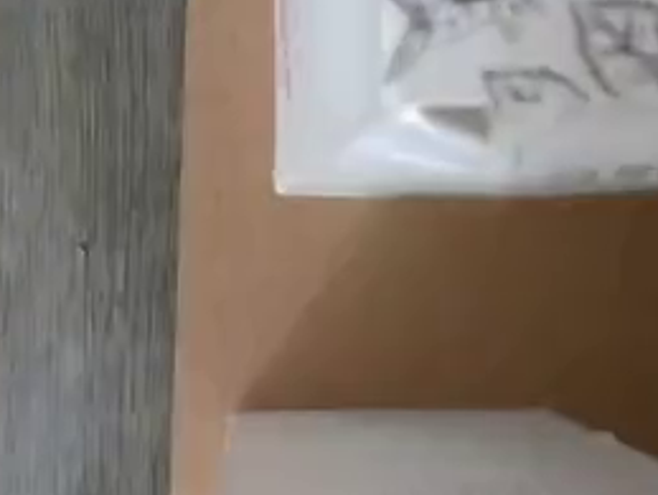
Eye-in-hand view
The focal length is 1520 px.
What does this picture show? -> It shows a slightly blurry close view of a tan surface beside grey wood grain, with a shiny white item bearing dark markings at the top right and a plain pale item at the bottom.
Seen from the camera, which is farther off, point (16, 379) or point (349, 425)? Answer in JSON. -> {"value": "point (16, 379)"}
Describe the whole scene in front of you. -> A flat tan surface fills most of the view, with a grey wood-grain surface running down the left side. At the top right is a white item with a shiny, clear-looking covering and dark sketchy markings, and a plain pale item sits at the bottom. A shadow falls across the tan surface between them.
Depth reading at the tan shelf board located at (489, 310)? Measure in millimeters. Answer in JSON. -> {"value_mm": 312}
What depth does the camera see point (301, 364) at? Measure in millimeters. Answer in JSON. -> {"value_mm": 310}
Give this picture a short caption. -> White items on a tan surface
